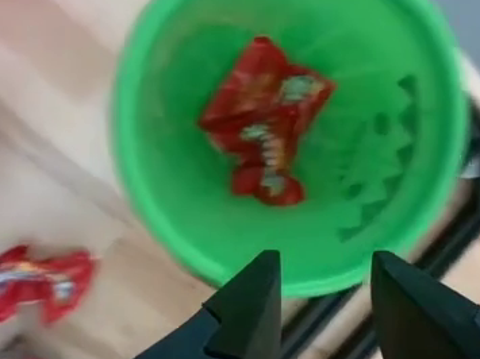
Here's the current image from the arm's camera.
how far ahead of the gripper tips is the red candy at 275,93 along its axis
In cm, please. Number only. 22.1
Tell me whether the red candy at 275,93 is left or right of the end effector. left
